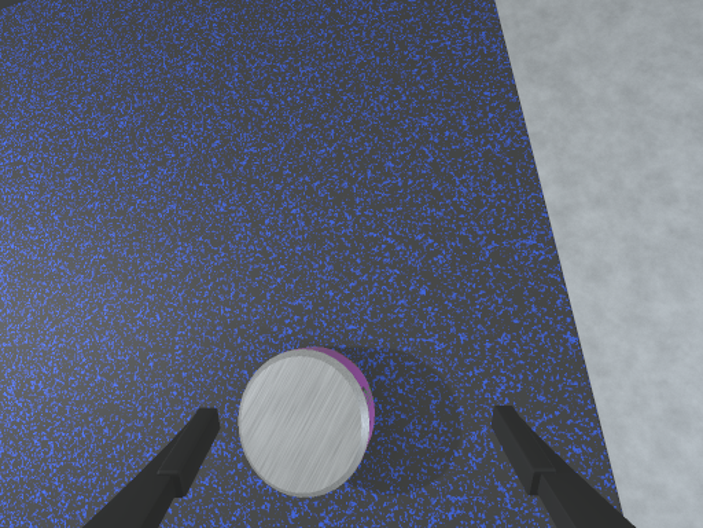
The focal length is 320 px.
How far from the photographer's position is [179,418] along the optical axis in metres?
0.25

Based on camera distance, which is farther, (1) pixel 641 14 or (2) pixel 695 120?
(1) pixel 641 14

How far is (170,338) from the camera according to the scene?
0.26 m

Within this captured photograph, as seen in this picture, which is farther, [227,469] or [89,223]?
[89,223]

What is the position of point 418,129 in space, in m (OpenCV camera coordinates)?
(0.053, -0.106, 0.254)

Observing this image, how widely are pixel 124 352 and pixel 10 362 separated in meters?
0.12

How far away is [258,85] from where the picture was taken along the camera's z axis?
292mm

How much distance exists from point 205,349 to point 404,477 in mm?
172

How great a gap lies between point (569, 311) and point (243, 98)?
31.3cm

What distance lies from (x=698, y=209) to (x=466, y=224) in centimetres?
93.9

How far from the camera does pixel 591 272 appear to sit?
79.4cm

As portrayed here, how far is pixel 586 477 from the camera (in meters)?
0.19

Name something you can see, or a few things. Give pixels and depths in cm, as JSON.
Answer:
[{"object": "can", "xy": [306, 421], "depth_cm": 19.3}]

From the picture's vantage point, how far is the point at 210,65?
12.09 inches

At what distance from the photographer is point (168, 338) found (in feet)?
0.85

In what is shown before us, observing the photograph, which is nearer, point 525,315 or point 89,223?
point 525,315

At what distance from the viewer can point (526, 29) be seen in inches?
37.41

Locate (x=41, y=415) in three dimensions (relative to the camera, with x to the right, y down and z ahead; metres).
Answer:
(-0.260, 0.127, 0.269)
